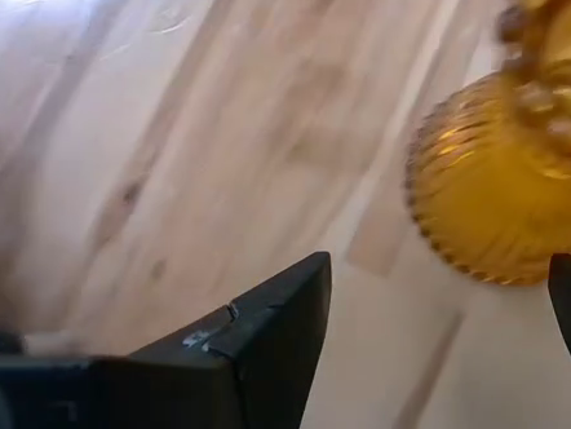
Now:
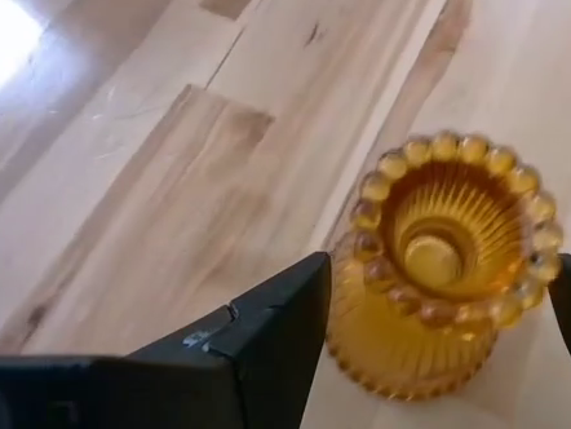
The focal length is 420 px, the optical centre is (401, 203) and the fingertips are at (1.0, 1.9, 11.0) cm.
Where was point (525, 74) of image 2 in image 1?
out of view
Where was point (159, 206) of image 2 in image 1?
[232, 79]
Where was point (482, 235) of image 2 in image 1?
out of view
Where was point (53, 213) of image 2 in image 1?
[129, 93]
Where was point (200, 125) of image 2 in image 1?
out of view
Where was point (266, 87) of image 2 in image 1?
out of view
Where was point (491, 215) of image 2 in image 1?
out of view
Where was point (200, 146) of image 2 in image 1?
[268, 12]
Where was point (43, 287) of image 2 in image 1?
[132, 165]
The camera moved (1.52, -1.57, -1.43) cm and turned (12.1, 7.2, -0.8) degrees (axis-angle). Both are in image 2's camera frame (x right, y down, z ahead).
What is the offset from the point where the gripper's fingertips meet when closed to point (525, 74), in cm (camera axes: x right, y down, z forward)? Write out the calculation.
Same point in image 1: out of view, so can't triangulate
Depth by eye ~ 21.1 cm
Right of the camera = (x - centre x) * depth / focal length = (525 - 401) * 21.1 / 420 = 6.2 cm
Down from the camera = (y - centre y) * depth / focal length = (74 - 203) * 21.1 / 420 = -6.5 cm
Offset = (right, down, depth) - fingertips = (6.2, -6.5, 21.1) - (1.0, 1.9, 11.0) = (5.2, -8.4, 10.1) cm
Would the fingertips close on that exact spot? no
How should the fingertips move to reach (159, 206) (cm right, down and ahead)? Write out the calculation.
Same point in image 1: (232, 79)
Lens distortion: small
Without the rotation = (232, 79) rotated by (-12.1, -7.2, 0.8) degrees = (177, 164)
Shift in y = 164 - 206 = -42 px
Pixels from centre = 164 - 203 = -39 px
Depth = (focal length * move down - pixels from centre * move ahead) / shift = (420 * (-1.57) - (-39) * (-1.43)) / (-42) = (-659.4 - 55.77) / (-42) = -715.17 / (-42) = 17.0 cm
Right of the camera = (x - centre x) * depth / focal length = (159 - 401) * 17.0 / 420 = -9.8 cm
Down from the camera = (y - centre y) * depth / focal length = (206 - 203) * 17.0 / 420 = 0.1 cm
Offset = (right, down, depth) - fingertips = (-9.8, 0.1, 17.0) - (1.0, 1.9, 11.0) = (-10.8, -1.8, 6.0) cm
Would the fingertips close on that exact spot? no
